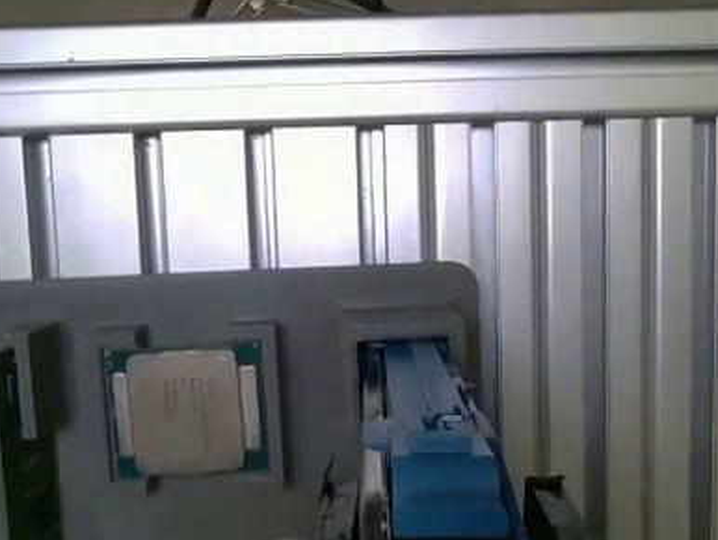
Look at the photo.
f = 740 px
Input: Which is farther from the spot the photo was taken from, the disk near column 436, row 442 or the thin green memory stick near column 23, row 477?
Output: The thin green memory stick.
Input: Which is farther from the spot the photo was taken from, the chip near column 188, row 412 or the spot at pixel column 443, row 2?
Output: The spot at pixel column 443, row 2.
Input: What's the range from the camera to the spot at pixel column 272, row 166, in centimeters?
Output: 26.3 centimeters.
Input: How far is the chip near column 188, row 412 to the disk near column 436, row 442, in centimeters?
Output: 11.8 centimeters.
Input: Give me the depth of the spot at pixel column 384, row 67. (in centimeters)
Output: 26.1 centimeters.
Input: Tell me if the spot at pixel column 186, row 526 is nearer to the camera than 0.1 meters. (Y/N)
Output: N.
